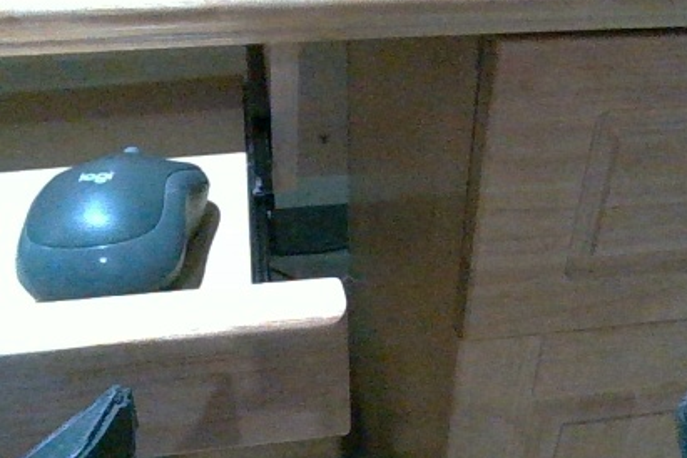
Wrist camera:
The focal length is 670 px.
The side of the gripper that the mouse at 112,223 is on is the left.
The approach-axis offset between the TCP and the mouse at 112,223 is 11 cm.
